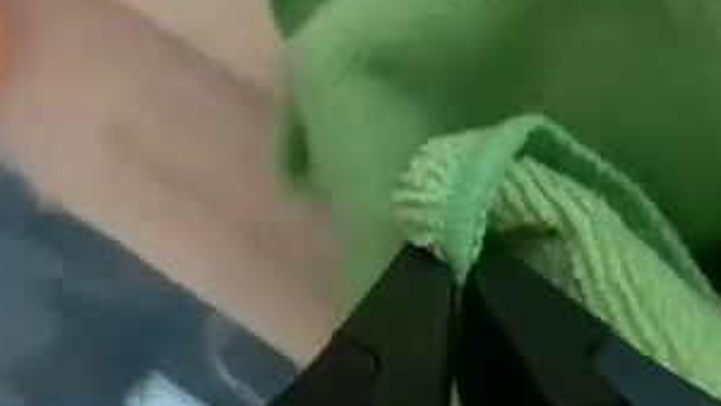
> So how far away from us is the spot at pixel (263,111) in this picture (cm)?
roughly 28.7 cm
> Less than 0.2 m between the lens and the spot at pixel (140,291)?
no
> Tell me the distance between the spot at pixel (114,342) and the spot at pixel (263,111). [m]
roughly 0.132 m
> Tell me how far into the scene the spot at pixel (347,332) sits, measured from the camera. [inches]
roughly 3.0 in
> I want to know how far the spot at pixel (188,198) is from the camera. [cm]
roughly 31.1 cm
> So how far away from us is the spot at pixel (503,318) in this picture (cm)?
roughly 7.9 cm
